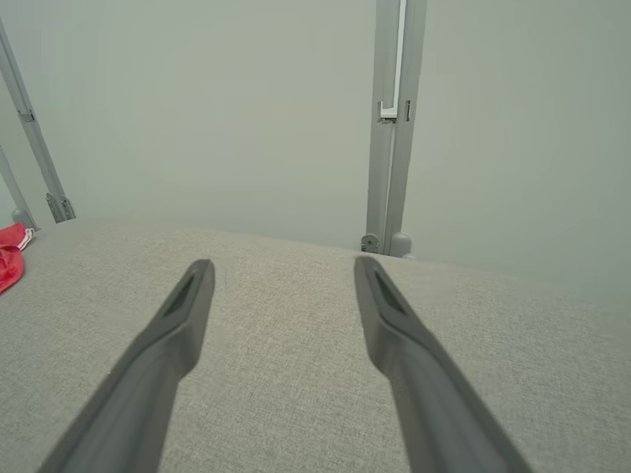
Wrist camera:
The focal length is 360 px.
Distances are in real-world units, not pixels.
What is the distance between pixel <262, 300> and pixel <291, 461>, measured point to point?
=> 165 mm
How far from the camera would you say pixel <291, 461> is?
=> 227 mm
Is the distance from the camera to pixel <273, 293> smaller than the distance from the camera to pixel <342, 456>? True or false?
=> False
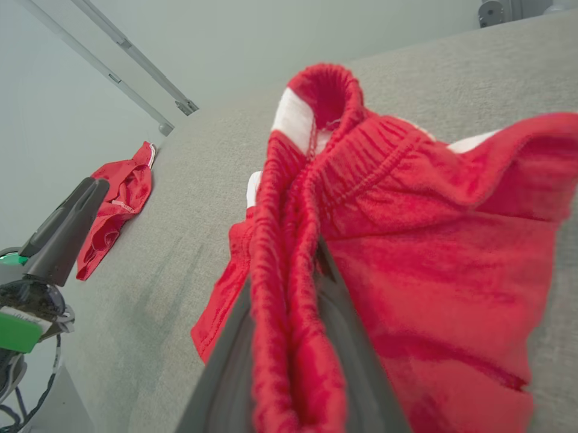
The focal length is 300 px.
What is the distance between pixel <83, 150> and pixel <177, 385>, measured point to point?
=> 932 mm
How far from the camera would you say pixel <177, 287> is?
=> 293 mm
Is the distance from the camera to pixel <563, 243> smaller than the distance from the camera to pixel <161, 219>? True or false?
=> True
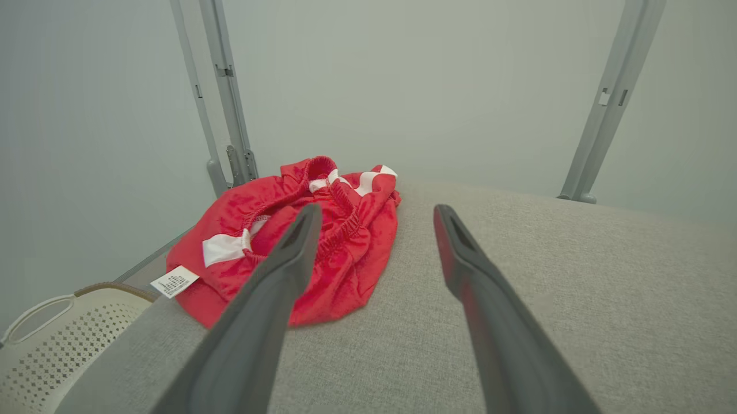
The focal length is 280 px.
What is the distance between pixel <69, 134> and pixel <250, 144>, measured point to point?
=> 490 mm
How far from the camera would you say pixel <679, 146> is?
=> 597 mm
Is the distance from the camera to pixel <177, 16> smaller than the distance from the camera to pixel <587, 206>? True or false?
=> False
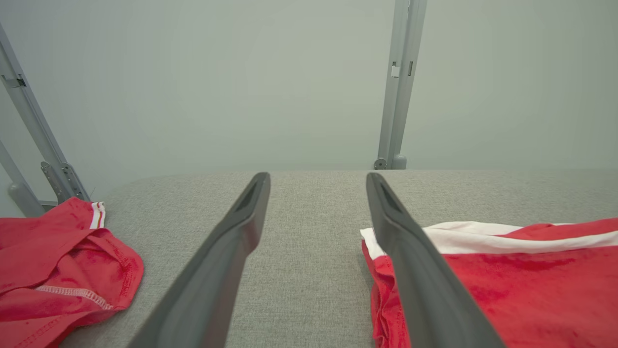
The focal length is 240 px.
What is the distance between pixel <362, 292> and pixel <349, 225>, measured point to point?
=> 81 mm
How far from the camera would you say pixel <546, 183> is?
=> 355 mm
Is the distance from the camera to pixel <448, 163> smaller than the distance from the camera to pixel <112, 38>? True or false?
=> False
